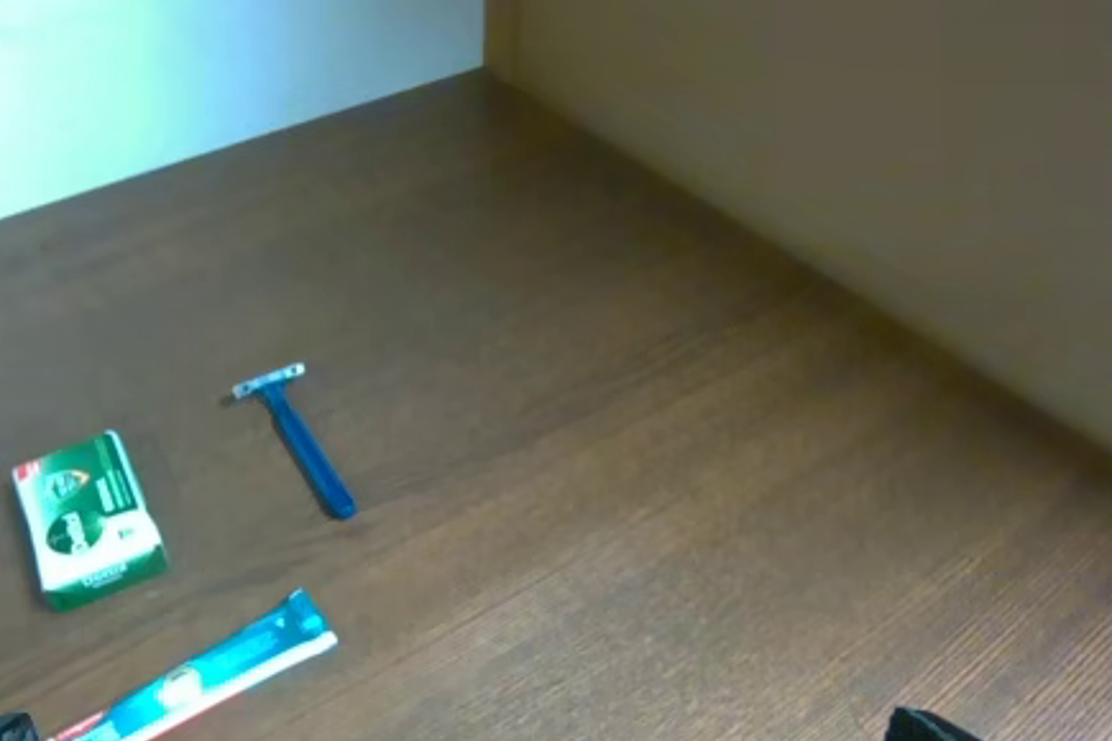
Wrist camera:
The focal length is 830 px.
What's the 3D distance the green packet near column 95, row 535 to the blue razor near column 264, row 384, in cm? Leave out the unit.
14.0
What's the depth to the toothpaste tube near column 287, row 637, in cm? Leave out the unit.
38.4
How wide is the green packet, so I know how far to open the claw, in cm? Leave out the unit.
5.5
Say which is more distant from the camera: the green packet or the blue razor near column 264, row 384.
blue razor
